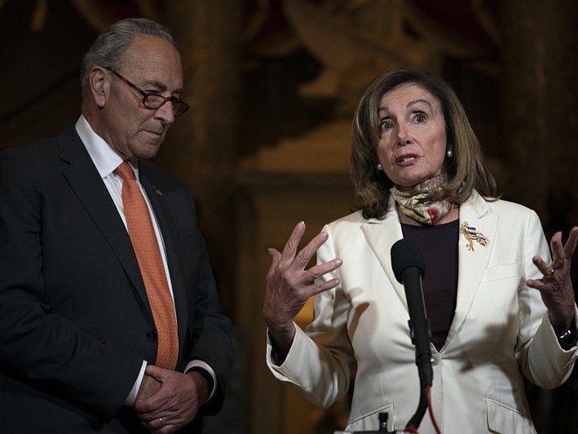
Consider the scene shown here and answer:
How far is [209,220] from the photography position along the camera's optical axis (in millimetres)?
12988

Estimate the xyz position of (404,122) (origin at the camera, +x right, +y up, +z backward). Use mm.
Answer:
(311, 253, -5357)

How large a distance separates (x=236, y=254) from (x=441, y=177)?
8.50 metres

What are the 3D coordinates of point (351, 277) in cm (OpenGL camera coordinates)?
(16, -16, -524)

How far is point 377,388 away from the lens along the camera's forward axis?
5.01 m

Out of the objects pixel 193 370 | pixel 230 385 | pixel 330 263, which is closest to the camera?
pixel 330 263

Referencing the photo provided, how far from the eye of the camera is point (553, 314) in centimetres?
469

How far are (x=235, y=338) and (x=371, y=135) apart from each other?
23.6 ft

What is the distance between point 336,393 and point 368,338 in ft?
0.84

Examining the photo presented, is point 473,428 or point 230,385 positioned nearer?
point 473,428

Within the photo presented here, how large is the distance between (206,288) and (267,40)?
880 centimetres

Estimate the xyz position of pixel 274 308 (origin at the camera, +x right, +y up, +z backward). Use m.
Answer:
(-0.03, -0.22, -4.72)

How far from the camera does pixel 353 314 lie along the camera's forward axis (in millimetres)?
5198

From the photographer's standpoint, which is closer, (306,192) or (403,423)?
(403,423)

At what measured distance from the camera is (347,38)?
534 inches

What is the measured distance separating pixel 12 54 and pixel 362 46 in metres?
3.13

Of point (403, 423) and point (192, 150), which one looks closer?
point (403, 423)

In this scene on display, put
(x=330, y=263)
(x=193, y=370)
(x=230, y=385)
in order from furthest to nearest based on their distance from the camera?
(x=230, y=385)
(x=193, y=370)
(x=330, y=263)

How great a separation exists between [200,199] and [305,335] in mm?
8008

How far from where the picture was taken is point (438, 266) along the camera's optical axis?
17.0 ft

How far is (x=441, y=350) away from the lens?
4935 mm

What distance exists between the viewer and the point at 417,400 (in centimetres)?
490

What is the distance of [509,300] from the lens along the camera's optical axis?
16.5 feet
